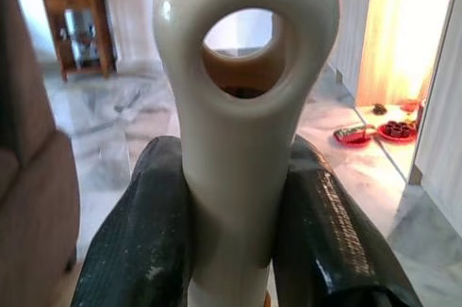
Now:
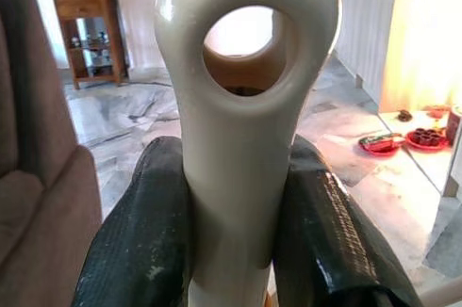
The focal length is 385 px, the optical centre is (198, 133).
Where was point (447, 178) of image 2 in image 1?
[411, 167]
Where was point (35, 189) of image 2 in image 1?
[11, 165]
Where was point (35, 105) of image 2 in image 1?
[12, 88]
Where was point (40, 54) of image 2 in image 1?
[17, 39]
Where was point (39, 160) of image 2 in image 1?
[15, 139]
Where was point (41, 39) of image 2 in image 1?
[18, 25]
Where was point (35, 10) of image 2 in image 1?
out of view
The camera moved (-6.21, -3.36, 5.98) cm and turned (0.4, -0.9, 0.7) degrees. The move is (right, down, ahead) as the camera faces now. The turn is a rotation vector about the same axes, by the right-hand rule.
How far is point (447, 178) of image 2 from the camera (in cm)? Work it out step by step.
Match in image 1: (411, 167)
Lens distortion: small
With the camera's turn undone = (411, 167) rotated by (-0.4, 0.9, -0.7) degrees = (420, 167)
Disparity in x = 420 - 447 = -27 px
Pixels from centre = 420 - 198 = 222 px
Depth = (focal length * move right - pixels from centre * move ahead) / disparity = (385 * (-6.21) - 222 * 5.98) / (-27) = (-2390.85 - 1327.56) / (-27) = -3718.41 / (-27) = 137.7 cm
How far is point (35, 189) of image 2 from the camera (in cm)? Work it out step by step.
Match in image 1: (11, 165)
Lens distortion: small
With the camera's turn undone = (11, 165) rotated by (-0.4, 0.9, -0.7) degrees = (19, 170)
Disparity in y = 170 - 189 = -19 px
Pixels from centre = 170 - 133 = 37 px
Depth = (focal length * move down - pixels from centre * move ahead) / disparity = (385 * (-3.36) - 37 * 5.98) / (-19) = (-1293.6 - 221.26) / (-19) = -1514.86 / (-19) = 79.7 cm
